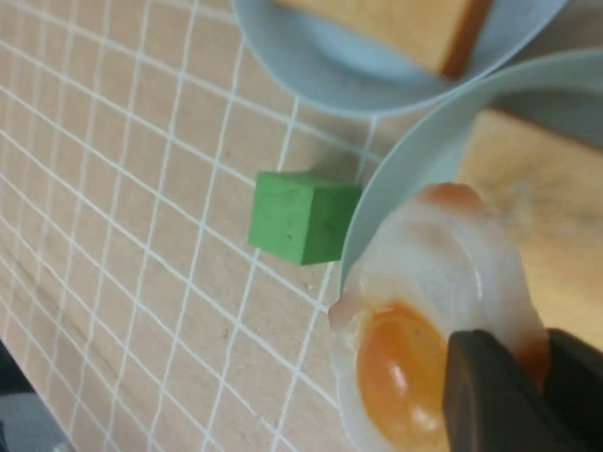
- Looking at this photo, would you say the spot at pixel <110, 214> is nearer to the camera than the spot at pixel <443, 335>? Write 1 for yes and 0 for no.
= 0
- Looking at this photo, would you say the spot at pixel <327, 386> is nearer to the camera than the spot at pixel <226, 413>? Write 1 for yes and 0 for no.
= 1
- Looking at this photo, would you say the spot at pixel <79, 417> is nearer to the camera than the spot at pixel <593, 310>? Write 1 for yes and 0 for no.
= 0
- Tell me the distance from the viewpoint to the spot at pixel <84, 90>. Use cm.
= 41.0
